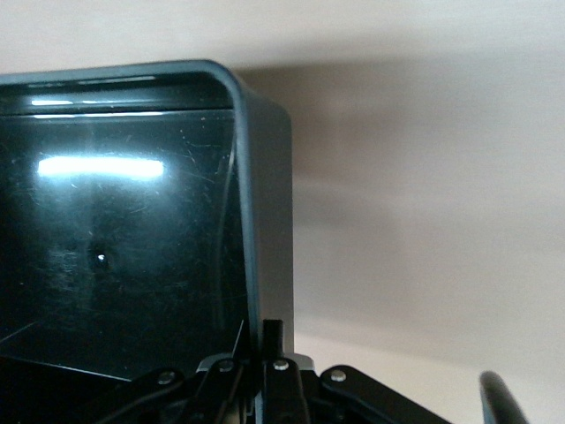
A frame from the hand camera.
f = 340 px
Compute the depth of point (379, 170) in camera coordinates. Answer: 259mm
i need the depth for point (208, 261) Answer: 249mm
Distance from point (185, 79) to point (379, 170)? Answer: 170mm
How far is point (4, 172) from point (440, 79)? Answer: 325mm
